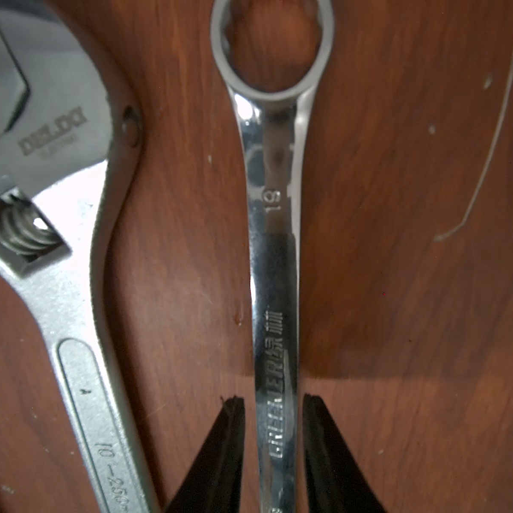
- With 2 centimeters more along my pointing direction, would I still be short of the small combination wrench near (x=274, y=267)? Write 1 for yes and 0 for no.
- 0
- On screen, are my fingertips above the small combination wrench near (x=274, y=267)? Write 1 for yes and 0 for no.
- 0
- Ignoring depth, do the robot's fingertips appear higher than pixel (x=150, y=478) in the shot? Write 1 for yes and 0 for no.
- 1
